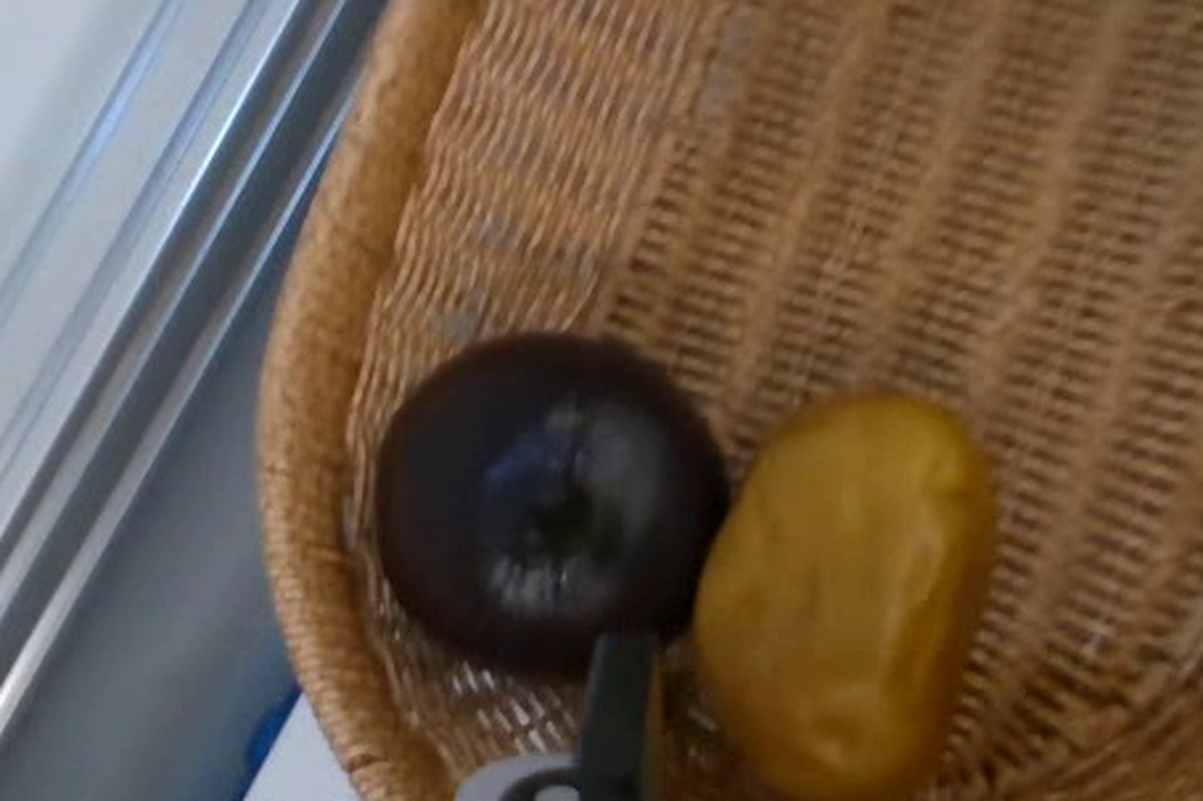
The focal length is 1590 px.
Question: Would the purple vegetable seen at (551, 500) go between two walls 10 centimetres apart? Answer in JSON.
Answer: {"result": true}

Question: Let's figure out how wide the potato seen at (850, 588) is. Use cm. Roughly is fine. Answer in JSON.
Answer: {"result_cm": 6}

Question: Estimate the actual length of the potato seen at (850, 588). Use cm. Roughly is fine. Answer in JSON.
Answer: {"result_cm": 9}

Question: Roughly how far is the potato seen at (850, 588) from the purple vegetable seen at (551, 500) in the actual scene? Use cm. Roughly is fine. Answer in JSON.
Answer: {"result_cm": 7}

